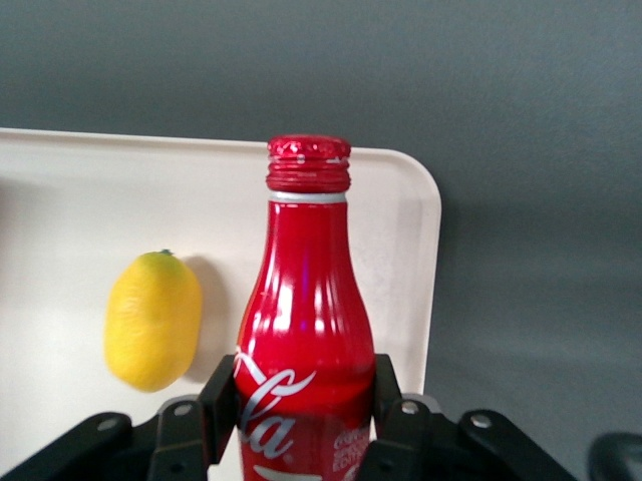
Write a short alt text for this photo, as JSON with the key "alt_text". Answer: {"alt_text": "A black gripper holds a red bottle near a pale tray with a yellow lemon-like fruit on it."}
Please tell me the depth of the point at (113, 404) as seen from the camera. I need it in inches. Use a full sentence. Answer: The depth of the point at (113, 404) is 10.6 inches.
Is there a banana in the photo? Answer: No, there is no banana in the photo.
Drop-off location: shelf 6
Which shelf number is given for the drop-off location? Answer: The drop-off location is shelf 6.
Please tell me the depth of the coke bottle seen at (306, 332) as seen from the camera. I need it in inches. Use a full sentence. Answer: The scene depth at the coke bottle seen at (306, 332) is 4.9 inches.
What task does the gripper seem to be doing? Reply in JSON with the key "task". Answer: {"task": "gripping a red bottle"}
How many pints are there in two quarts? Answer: There are four pints in two quarts.
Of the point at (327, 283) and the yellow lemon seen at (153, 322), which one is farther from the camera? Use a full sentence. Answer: Of the yellow lemon seen at (153, 322) and the point at (327, 283), the one farther from the camera is the yellow lemon seen at (153, 322).
